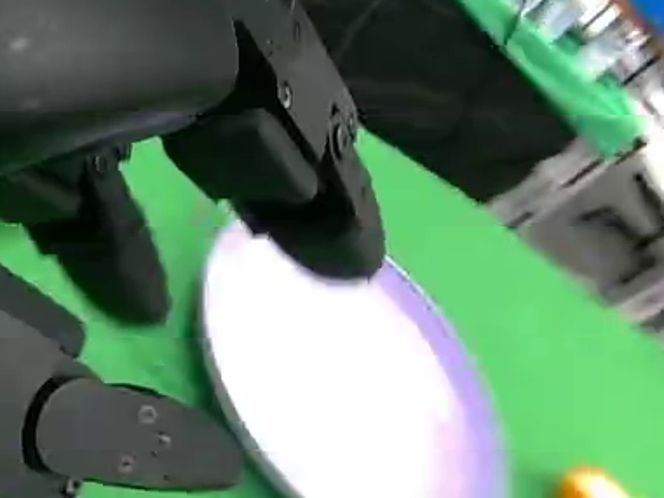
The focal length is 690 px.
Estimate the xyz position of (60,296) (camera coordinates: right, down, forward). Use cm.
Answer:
(-11.2, 2.0, 27.3)

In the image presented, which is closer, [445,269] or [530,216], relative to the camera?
[445,269]

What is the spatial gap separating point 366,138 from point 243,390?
34.7 centimetres

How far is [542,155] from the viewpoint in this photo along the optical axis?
112.5 centimetres

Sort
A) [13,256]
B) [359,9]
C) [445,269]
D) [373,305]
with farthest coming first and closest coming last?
[359,9] → [445,269] → [373,305] → [13,256]

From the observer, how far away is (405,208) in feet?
1.853

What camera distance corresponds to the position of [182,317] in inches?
12.40

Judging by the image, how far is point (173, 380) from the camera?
287 mm

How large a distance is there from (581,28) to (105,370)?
103.8cm

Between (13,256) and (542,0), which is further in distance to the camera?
(542,0)

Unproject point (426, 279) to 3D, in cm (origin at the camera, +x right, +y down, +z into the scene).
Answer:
(6.7, 2.3, 51.1)

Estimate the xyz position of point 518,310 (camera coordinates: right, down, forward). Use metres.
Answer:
(0.153, 0.052, 0.588)

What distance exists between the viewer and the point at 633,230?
3924 mm

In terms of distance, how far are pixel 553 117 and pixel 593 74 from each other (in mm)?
88

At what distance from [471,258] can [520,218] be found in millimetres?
634

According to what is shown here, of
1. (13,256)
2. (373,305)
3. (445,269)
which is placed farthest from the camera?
(445,269)

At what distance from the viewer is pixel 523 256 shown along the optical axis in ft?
2.226

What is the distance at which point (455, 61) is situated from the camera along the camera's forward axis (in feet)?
3.317

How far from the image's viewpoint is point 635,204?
3998 mm

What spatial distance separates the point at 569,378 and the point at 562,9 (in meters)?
0.650

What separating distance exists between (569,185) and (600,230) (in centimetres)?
272.5

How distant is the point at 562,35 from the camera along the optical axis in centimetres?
108.6

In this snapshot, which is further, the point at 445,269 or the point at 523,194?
the point at 523,194
